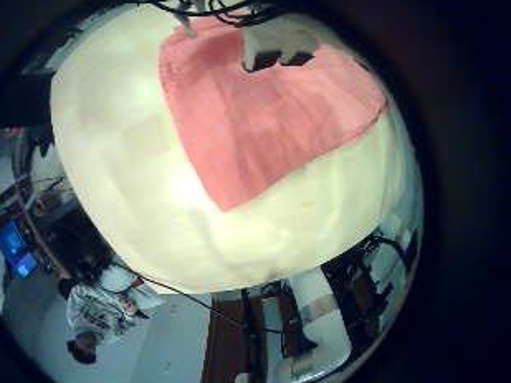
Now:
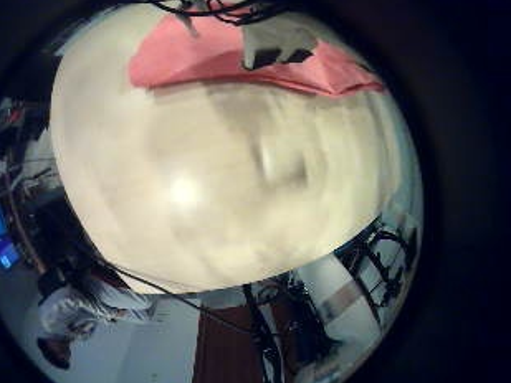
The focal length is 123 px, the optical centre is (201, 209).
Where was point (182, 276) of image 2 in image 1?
[193, 284]
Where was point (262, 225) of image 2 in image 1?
[247, 255]
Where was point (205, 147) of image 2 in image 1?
[203, 213]
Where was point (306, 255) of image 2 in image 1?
[289, 271]
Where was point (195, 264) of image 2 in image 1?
[202, 277]
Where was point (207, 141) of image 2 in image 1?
[204, 209]
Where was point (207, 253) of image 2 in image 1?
[210, 271]
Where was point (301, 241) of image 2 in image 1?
[282, 263]
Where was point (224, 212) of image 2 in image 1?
[219, 249]
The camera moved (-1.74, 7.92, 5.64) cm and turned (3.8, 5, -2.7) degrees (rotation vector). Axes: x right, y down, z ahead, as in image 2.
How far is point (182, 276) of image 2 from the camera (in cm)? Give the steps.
In image 1: (193, 284)
Lens distortion: too large to triangulate
Depth: about 19.9 cm
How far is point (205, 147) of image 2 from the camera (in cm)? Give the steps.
In image 1: (203, 213)
Lens distortion: small
Without the rotation = (203, 213) rotated by (-3.8, -5, 2.7) degrees = (192, 221)
Disparity in y = 221 - 147 = 74 px
Pixels from centre = 221 - 209 = 12 px
Depth = (focal length * move down - pixels from centre * move ahead) / disparity = (123 * 7.92 - 12 * 5.64) / 74 = (974.16 - 67.68) / 74 = 906.48 / 74 = 12.2 cm
